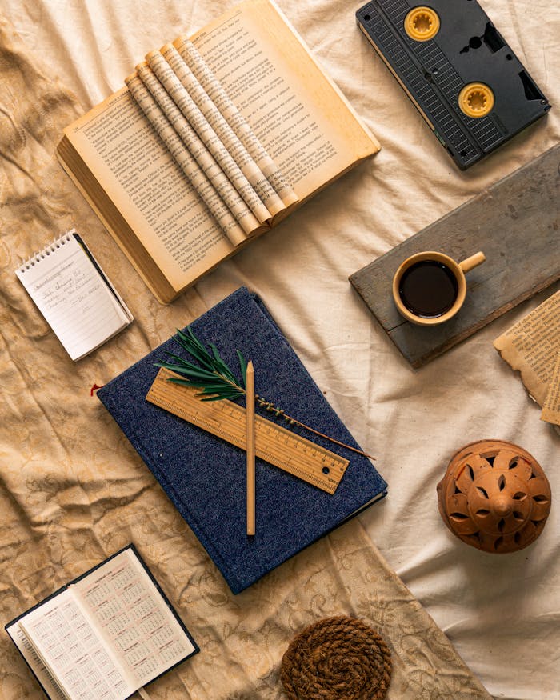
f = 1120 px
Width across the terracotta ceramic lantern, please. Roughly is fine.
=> Roughly 4 inches
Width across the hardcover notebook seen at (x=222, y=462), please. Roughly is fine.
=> Roughly 7 inches
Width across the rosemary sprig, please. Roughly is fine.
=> Roughly 2 inches
